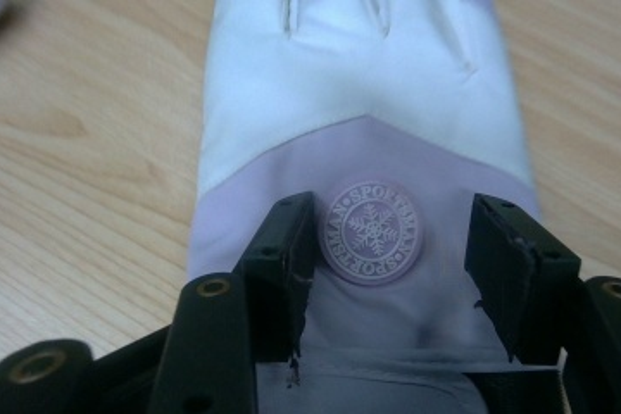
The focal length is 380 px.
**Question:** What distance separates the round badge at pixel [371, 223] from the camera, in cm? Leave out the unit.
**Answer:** 9.4

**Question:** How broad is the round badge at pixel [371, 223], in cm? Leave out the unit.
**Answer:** 2.5

